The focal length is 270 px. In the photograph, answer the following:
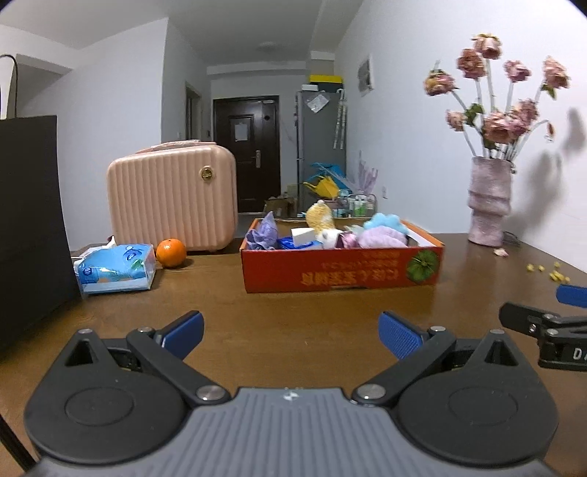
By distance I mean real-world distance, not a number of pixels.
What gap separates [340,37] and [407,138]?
224.9 centimetres

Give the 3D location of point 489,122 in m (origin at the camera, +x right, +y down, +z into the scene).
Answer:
(0.425, -0.264, 0.433)

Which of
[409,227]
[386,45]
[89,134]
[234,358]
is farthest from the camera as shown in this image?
[89,134]

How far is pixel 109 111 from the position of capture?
7.444 feet

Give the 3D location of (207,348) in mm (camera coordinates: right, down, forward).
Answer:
(-97, 118, 290)

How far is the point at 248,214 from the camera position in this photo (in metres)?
4.94

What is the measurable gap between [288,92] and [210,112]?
1.44 meters

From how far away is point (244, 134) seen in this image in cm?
459.1

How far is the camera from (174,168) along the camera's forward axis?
0.54 metres

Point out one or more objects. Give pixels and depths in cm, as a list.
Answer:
- tissue pack (116, 270): 39.5 cm
- pink case (172, 198): 55.4 cm
- orange (171, 252): 51.4 cm
- white block (303, 233): 45.2 cm
- cardboard box (341, 270): 41.4 cm
- purple pouch (262, 235): 44.1 cm

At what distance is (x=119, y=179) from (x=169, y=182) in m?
0.13

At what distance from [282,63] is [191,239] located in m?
4.58

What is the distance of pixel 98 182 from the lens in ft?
8.19

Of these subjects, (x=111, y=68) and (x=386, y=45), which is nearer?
(x=386, y=45)

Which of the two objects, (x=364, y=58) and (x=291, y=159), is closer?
(x=364, y=58)

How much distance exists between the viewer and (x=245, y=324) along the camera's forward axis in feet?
1.12

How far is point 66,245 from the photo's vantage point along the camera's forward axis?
36.9 cm

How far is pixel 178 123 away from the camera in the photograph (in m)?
2.94
